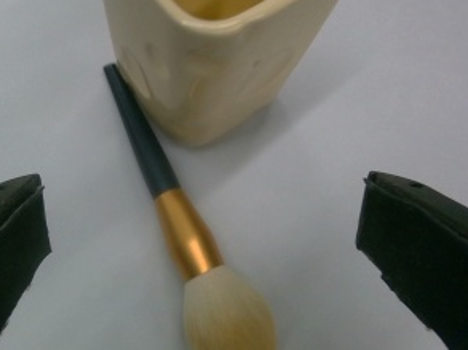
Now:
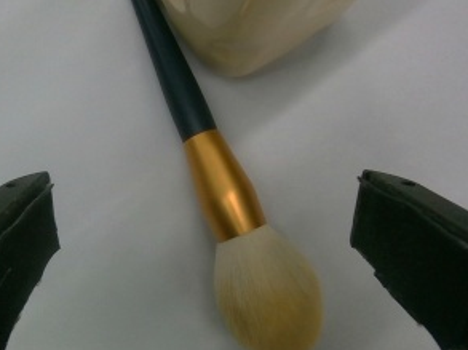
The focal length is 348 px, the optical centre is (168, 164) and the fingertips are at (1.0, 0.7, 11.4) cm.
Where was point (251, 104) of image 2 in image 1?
[210, 168]
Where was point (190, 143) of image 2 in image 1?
[159, 199]
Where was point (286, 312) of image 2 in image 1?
[242, 337]
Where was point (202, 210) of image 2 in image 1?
[170, 255]
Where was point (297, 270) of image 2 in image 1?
[250, 302]
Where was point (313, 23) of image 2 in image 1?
[250, 104]
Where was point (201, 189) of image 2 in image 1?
[169, 236]
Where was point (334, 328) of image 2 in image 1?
out of view
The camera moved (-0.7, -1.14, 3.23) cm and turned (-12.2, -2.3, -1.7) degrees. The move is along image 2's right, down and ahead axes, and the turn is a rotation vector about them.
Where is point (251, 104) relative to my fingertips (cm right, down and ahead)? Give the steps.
In image 1: (210, 168)
Lens distortion: small
Without the rotation = (210, 168) rotated by (12.2, 2.3, 1.7) degrees = (226, 94)
Shift in x = 226 - 251 = -25 px
Pixels from centre = 226 - 168 = 58 px
Depth = (focal length · move right - pixels from centre · move ahead) / shift = (348 · (-0.7) - 58 · 3.23) / (-25) = (-243.6 - 187.34) / (-25) = -430.94 / (-25) = 17.2 cm
Right of the camera = (x - centre x) · depth / focal length = (251 - 168) · 17.2 / 348 = 4.1 cm
Down from the camera = (y - centre y) · depth / focal length = (104 - 164) · 17.2 / 348 = -3.0 cm
From the fingertips = (right, down, depth) - fingertips = (4.1, -3.0, 17.2) - (1.0, 0.7, 11.4) = (3.1, -3.7, 5.8) cm
If I closed now, would that point be between the fingertips? no
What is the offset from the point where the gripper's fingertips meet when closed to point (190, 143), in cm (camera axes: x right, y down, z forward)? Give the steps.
In image 1: (159, 199)
Lens distortion: small
Without the rotation = (159, 199) rotated by (12.2, 2.3, 1.7) degrees = (173, 125)
Shift in y = 125 - 143 = -18 px
Pixels from centre = 125 - 164 = -39 px
Depth = (focal length · move down - pixels from centre · move ahead) / shift = (348 · (-1.14) - (-39) · 3.23) / (-18) = (-396.72 - (-125.97)) / (-18) = -270.75 / (-18) = 15.0 cm
Right of the camera = (x - centre x) · depth / focal length = (190 - 168) · 15.0 / 348 = 0.9 cm
Down from the camera = (y - centre y) · depth / focal length = (143 - 164) · 15.0 / 348 = -0.9 cm
From the fingertips = (right, down, depth) - fingertips = (0.9, -0.9, 15.0) - (1.0, 0.7, 11.4) = (-0.1, -1.6, 3.6) cm
If I closed now, would that point be between the fingertips? no
